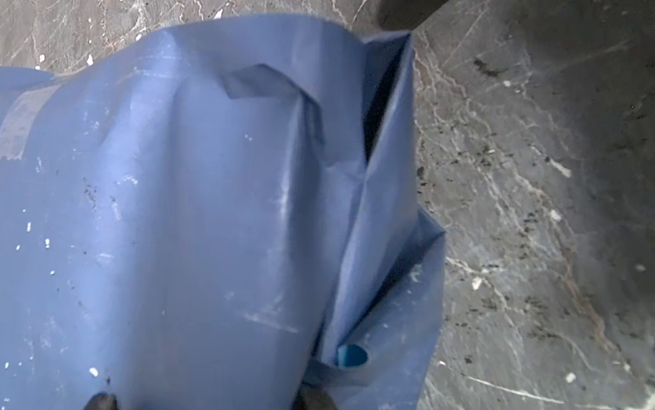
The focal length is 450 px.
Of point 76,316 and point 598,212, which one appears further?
point 598,212

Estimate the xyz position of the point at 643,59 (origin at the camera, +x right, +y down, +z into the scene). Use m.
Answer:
(0.078, -0.036, 0.140)

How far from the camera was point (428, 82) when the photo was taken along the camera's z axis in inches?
6.22

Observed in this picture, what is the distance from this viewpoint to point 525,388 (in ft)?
0.450

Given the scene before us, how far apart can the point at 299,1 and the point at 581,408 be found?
5.87 inches

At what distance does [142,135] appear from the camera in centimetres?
9.7

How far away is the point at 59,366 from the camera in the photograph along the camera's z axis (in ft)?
0.307

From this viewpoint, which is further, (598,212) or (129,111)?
(598,212)

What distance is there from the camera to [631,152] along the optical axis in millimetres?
138

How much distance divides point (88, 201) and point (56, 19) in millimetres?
212

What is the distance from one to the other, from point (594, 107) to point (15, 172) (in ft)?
0.545

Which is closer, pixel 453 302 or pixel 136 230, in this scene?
pixel 136 230

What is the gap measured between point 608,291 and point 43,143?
0.156 metres

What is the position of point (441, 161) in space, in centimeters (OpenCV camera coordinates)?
(3.3, -1.3, 15.3)

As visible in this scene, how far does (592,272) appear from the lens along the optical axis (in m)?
0.136

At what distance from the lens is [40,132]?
0.404ft

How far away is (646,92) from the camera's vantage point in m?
0.139

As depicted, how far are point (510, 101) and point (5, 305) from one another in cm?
15.4

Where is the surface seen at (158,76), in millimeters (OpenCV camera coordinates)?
(-38, -27, 95)

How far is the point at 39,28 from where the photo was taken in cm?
25.3

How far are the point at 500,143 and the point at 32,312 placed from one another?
13.8cm
